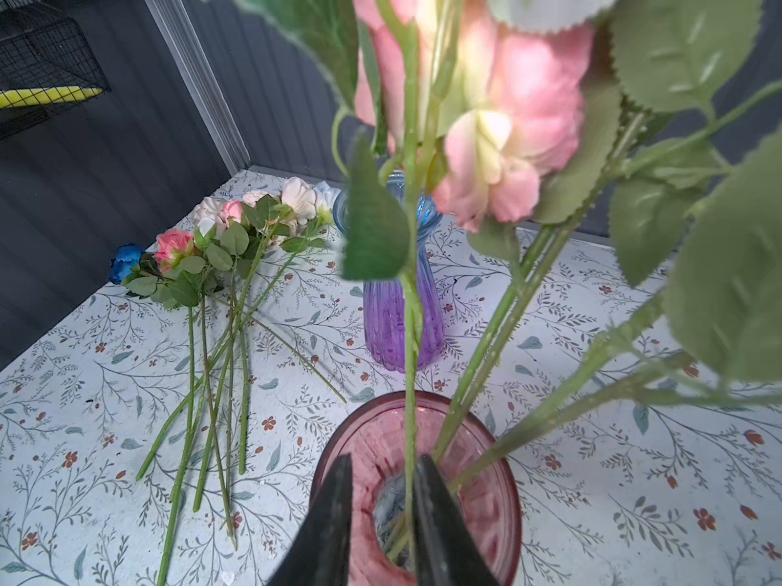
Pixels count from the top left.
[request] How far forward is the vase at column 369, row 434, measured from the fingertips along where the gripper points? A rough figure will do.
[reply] 0.07m
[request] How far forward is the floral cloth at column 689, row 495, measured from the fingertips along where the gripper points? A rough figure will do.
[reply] 0.13m
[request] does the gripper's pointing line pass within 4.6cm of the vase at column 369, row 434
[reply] no
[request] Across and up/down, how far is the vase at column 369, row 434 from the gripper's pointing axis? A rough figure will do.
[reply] 0.01m left, then 0.07m down
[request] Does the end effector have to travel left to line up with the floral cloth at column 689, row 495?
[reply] no
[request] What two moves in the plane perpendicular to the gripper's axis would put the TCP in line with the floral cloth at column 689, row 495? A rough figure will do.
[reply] 0.29m right, then 0.22m down
